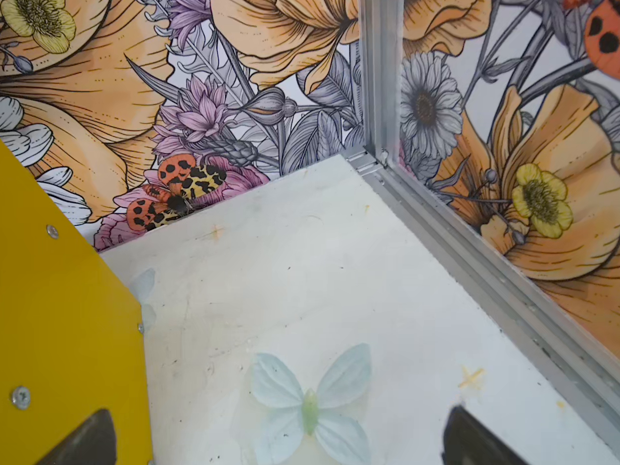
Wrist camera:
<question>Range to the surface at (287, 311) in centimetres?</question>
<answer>32.2 cm</answer>
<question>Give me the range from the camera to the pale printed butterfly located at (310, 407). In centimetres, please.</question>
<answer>26.1 cm</answer>
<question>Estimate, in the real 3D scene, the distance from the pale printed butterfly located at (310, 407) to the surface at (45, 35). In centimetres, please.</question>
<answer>40.6 cm</answer>
